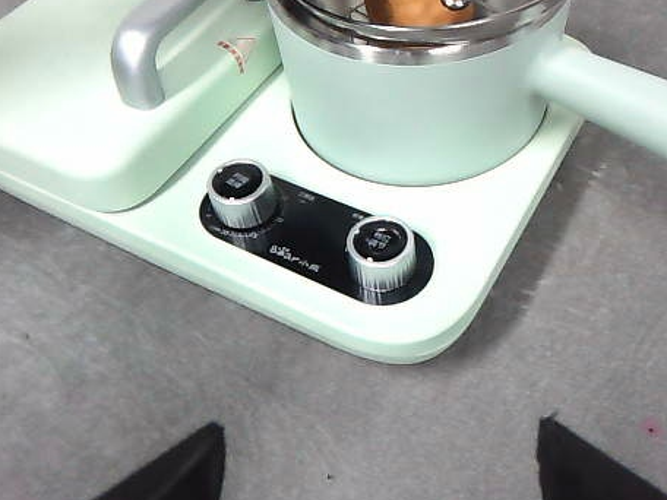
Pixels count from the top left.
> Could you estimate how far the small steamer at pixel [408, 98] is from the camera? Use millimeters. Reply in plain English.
From the viewpoint of this photo, the small steamer at pixel [408, 98] is 316 millimeters away.
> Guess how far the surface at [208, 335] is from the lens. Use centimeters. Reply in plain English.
Looking through the camera, the surface at [208, 335] is about 38.4 centimeters away.
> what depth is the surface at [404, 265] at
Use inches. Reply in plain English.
The surface at [404, 265] has a depth from the camera of 12.4 inches.
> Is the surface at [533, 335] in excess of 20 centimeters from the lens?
Yes.
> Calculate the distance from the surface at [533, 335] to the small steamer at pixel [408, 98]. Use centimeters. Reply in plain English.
Going straight from the surface at [533, 335] to the small steamer at pixel [408, 98] covers 14.8 centimeters.
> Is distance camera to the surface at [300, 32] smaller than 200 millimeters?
No.
